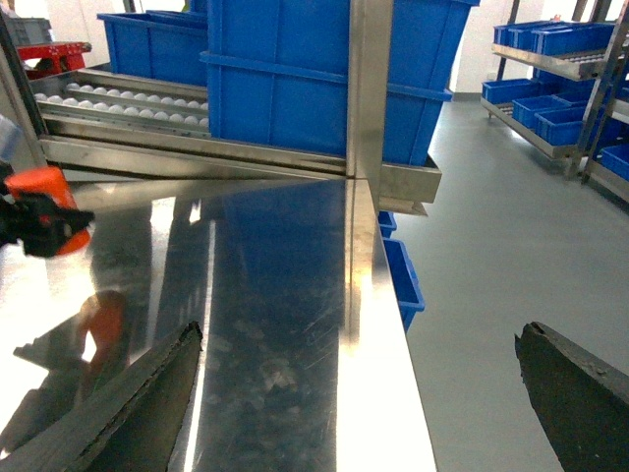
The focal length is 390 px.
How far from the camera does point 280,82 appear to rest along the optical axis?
749 millimetres

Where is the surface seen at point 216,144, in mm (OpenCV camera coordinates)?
(-205, -195, 767)

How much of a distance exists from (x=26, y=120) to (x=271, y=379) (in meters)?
0.689

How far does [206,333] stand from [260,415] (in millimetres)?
113

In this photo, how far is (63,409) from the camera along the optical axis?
0.317 m

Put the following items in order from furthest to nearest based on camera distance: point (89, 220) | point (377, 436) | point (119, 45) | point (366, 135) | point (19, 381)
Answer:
point (119, 45), point (366, 135), point (89, 220), point (19, 381), point (377, 436)

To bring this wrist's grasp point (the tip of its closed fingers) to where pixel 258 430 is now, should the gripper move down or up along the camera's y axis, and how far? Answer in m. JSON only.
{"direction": "down", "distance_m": 0.120}

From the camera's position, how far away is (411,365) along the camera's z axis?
0.357 m

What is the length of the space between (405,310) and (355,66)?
658 mm

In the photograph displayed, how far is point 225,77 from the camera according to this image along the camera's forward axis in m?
0.751

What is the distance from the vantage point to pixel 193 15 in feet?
3.796

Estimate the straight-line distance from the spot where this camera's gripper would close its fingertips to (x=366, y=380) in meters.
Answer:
0.261

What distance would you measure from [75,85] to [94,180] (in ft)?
1.572

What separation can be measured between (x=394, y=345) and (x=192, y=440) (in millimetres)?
193

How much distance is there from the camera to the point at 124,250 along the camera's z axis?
52.6 cm

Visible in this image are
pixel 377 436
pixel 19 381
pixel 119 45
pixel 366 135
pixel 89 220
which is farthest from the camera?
pixel 119 45

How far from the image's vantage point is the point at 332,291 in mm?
452

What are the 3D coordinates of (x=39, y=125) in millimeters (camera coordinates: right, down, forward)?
(-523, -220, 725)

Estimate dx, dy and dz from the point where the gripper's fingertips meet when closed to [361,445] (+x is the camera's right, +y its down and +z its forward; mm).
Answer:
(20, 127, 189)

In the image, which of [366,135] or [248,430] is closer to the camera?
[248,430]

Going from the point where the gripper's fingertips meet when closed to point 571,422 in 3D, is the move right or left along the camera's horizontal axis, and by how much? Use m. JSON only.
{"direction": "right", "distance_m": 0.042}

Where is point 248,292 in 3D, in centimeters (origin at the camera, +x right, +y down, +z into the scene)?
(-8.4, 5.6, 45.0)

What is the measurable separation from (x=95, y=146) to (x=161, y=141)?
0.387 ft

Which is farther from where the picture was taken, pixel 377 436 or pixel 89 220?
pixel 89 220

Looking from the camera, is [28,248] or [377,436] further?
[28,248]

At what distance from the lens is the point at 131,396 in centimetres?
7.4

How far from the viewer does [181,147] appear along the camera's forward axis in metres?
0.771
